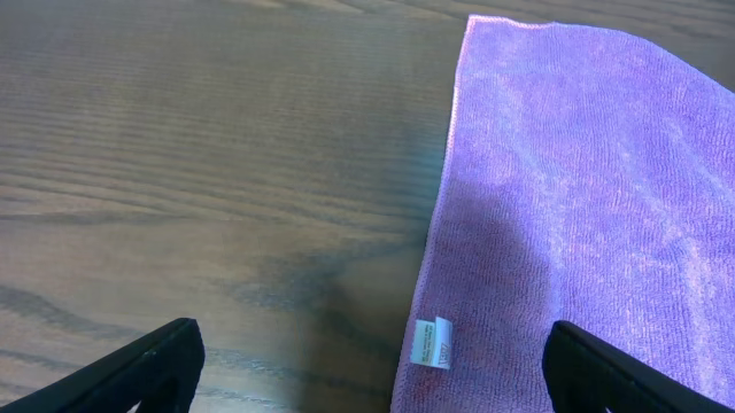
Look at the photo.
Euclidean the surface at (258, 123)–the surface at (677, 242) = 0.261 m.
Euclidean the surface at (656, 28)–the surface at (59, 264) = 0.437 m.
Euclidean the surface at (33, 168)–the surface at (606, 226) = 0.343 m.
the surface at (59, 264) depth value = 0.199 m.
